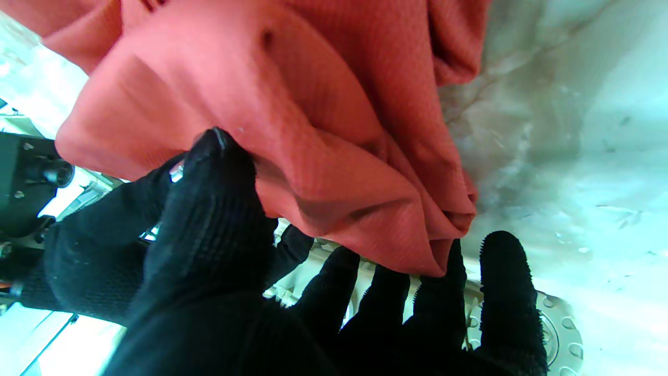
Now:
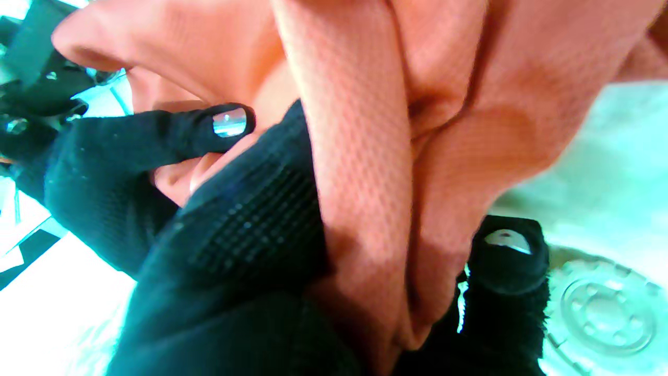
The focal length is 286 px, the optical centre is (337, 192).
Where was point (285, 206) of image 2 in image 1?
moved
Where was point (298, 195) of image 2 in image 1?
moved
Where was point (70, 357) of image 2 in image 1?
out of view
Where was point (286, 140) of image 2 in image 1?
moved
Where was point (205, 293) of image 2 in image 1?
on the gripper
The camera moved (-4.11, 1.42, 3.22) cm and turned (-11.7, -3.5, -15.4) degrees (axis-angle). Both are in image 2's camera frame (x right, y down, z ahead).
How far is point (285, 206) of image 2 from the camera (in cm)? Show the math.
In image 1: it moved, so can't triangulate
Depth by eye ≈ 6.1 cm
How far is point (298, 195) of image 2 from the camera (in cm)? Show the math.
In image 1: it moved, so can't triangulate
Depth by eye ≈ 6.2 cm
